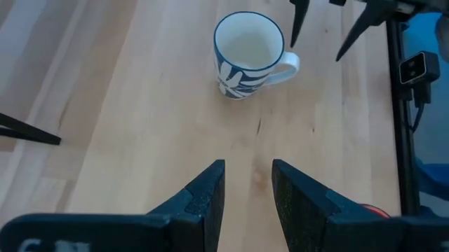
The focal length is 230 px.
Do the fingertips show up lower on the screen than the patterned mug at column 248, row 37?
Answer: Yes
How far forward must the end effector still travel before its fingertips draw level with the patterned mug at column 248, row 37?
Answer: 23.3 centimeters
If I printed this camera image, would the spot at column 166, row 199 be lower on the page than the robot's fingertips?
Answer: Yes
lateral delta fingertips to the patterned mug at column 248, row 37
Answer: Right 1.9 centimeters
